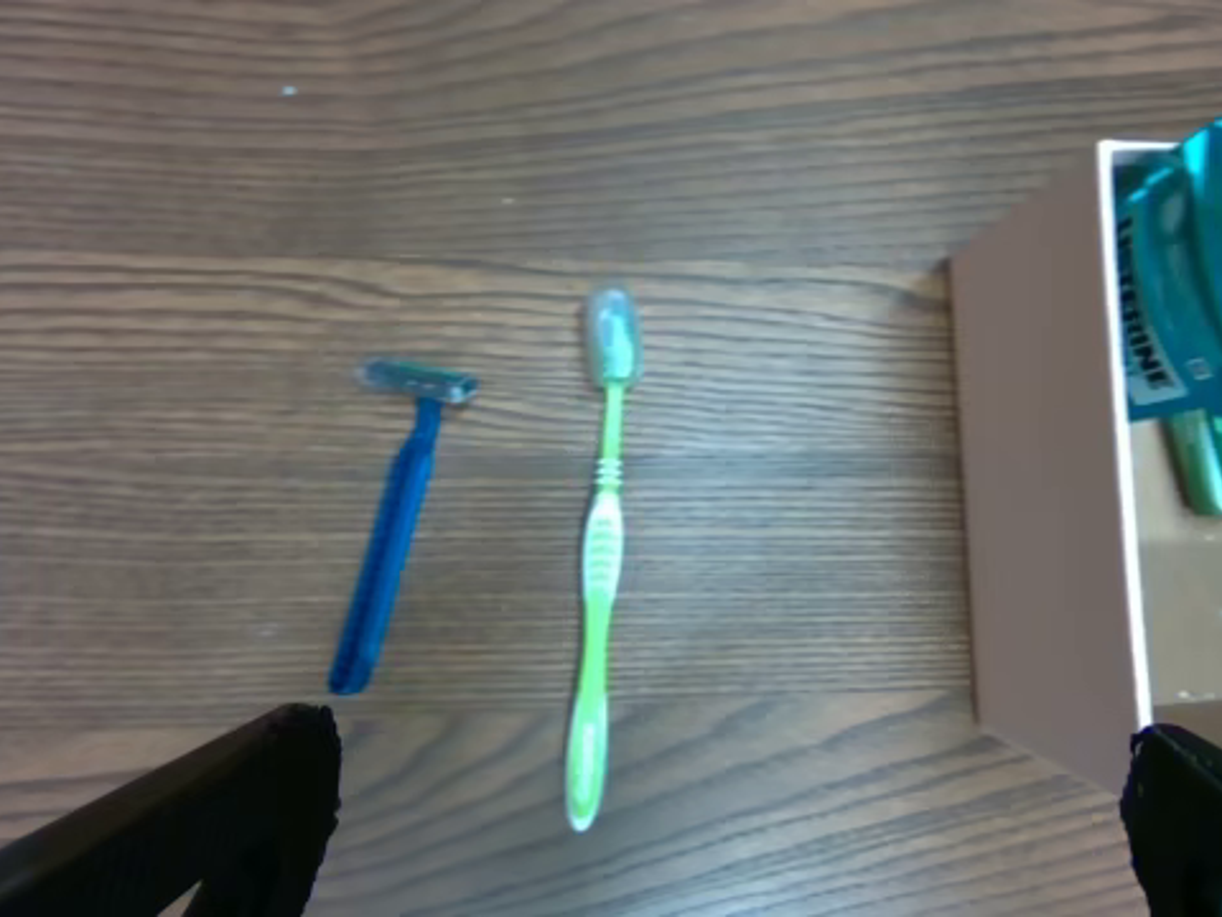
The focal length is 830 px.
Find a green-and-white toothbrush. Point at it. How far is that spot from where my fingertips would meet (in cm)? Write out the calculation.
Where the fingertips would meet: pixel (720, 754), depth: about 9.5 cm
Green-and-white toothbrush: pixel (609, 314), depth: about 28.5 cm
Ahead = object depth - fingertip depth = 28.5 - 9.5 = 19.0 cm
Right of the fingertips: about -4.0 cm
Down from the fingertips: about -8.4 cm
Distance = sqrt(ahead^2 + right^2 + down^2) = sqrt(19.0^2 + (-4.0)^2 + (-8.4)^2) = 21.2 cm
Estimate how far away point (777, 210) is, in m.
0.320
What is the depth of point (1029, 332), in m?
0.265
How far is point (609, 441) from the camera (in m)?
0.296
